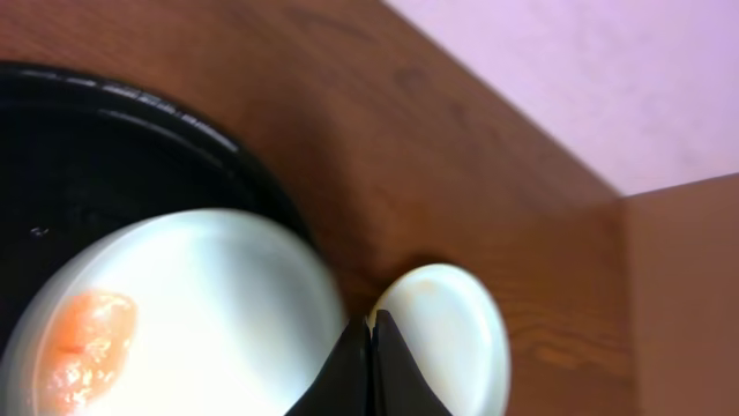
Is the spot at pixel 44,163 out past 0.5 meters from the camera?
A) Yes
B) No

B

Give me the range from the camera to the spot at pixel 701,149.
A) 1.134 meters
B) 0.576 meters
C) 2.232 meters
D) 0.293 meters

B

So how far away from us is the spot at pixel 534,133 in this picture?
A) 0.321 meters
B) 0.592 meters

B

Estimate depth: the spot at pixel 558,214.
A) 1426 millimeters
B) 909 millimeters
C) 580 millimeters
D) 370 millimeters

C

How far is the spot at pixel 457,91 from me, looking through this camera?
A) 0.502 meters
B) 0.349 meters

A

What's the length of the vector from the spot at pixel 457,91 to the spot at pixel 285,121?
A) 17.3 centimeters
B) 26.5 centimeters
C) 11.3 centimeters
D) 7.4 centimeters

B

